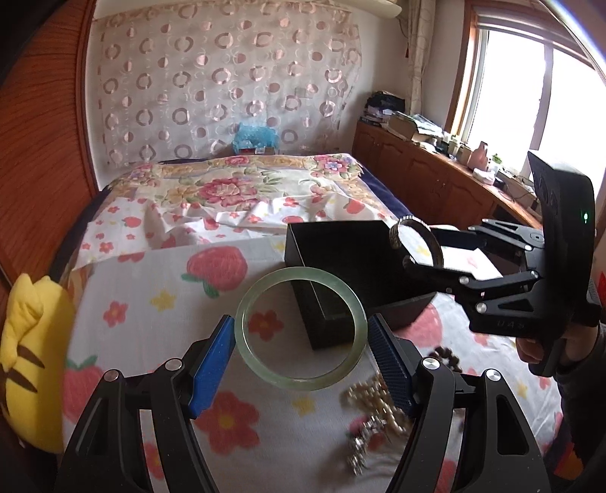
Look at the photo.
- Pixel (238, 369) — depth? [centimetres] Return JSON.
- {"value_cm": 18.5}
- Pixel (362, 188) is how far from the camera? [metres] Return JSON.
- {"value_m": 1.159}
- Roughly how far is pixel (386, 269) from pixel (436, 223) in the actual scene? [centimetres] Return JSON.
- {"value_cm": 138.1}
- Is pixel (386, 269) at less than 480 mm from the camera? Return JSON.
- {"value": true}
